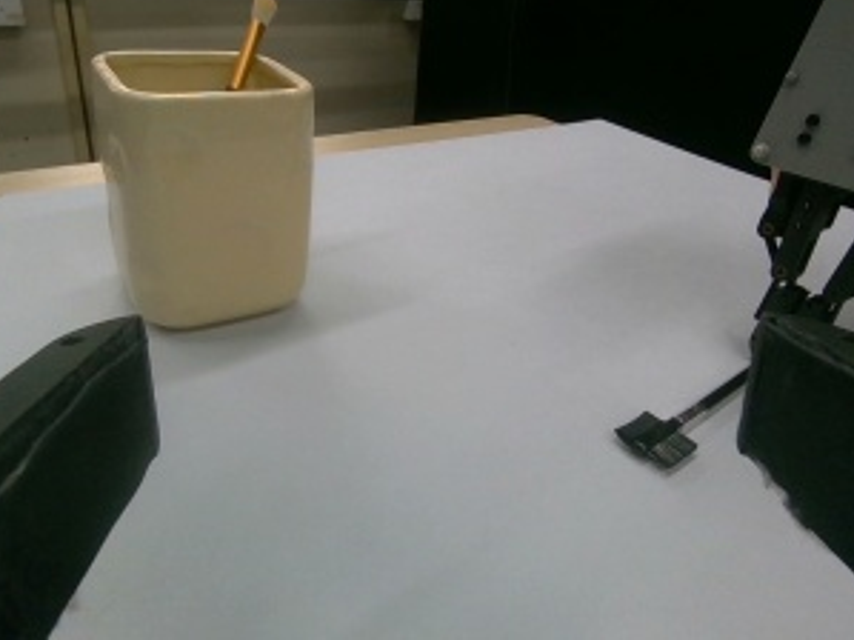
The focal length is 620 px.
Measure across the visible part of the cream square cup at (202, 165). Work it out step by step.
Real size ≈ 13.3 cm
Edges: (202, 52), (202, 324)
Size in pixels = 324 − 52 = 272 px
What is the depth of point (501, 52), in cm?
150.4
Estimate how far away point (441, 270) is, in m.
0.368
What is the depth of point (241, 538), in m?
0.200
